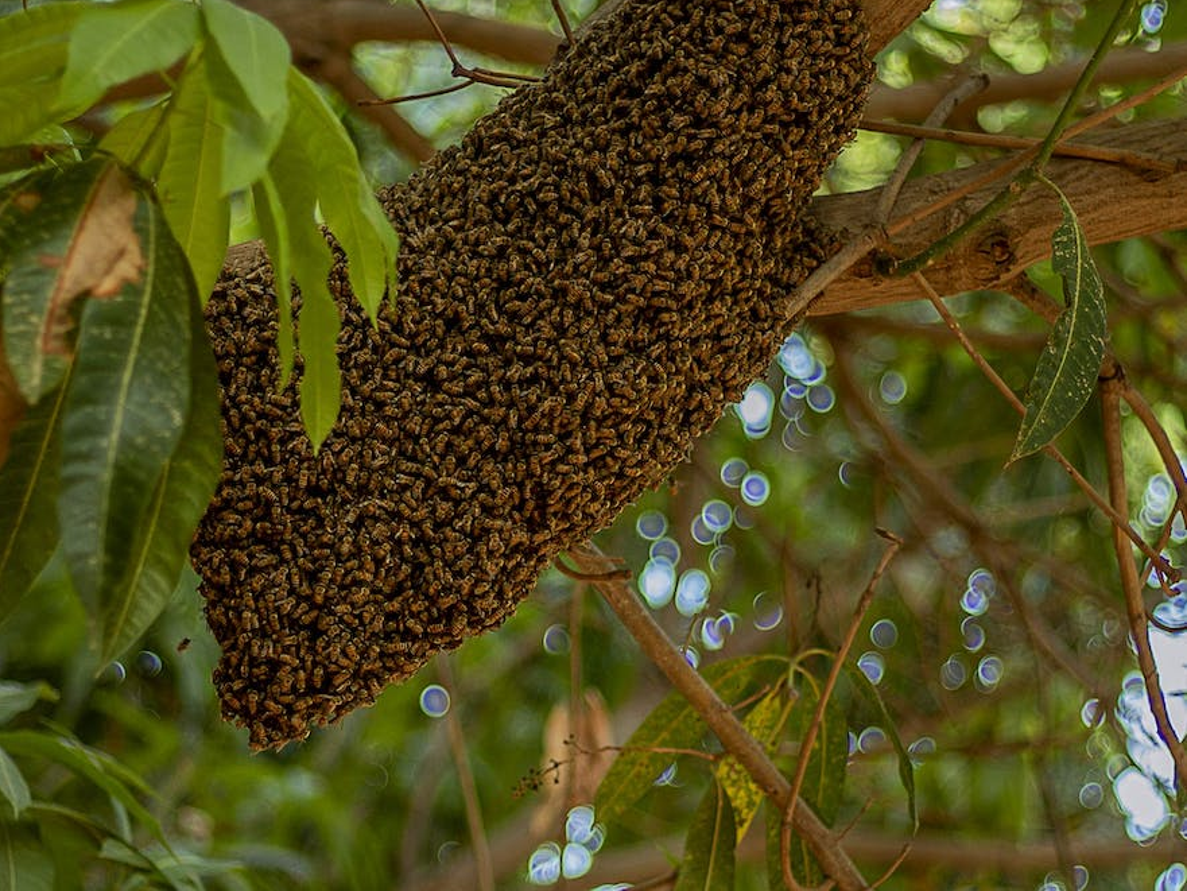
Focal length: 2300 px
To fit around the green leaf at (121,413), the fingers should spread 53mm.
